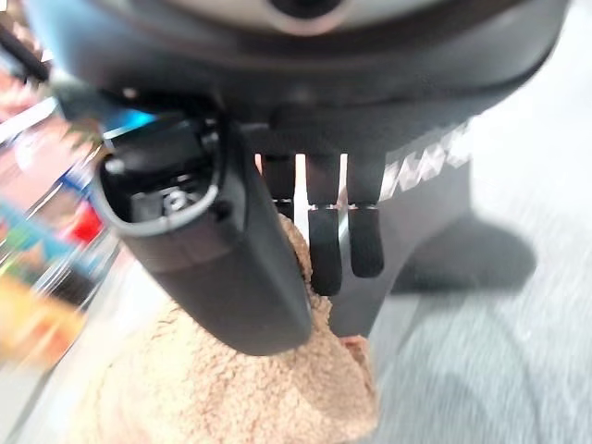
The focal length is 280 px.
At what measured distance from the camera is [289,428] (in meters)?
0.119

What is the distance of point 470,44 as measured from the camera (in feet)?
0.141

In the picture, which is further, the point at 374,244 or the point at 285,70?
the point at 374,244

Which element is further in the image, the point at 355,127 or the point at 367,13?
the point at 355,127

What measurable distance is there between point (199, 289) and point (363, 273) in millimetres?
83

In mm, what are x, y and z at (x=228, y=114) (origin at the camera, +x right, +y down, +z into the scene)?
(-14, -25, 61)

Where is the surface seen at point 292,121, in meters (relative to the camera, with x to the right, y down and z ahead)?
(-0.001, -0.025, 0.063)

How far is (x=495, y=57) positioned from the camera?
46 mm

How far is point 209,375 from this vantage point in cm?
11.8

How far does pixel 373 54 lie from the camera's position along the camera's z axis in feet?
0.144

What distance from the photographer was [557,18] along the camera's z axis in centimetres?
4.6

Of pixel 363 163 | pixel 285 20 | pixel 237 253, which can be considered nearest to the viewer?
pixel 285 20

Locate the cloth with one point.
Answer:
(222, 388)

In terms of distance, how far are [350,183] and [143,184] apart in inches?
3.41

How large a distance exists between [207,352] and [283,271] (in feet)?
0.225

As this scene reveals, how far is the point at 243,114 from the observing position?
0.060 meters

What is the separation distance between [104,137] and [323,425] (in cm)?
13.2

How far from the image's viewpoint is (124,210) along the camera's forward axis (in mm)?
60
